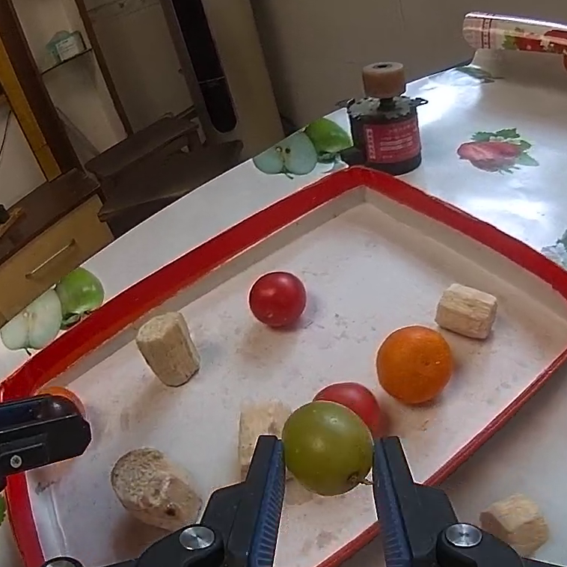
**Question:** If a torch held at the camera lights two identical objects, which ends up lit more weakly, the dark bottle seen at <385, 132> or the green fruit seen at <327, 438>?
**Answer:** The dark bottle

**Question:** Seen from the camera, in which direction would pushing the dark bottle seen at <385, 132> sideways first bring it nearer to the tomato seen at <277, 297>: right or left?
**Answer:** Left

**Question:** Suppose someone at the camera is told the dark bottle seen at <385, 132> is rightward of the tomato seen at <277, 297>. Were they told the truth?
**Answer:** Yes

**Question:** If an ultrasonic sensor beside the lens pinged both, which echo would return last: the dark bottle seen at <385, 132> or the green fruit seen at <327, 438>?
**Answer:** The dark bottle

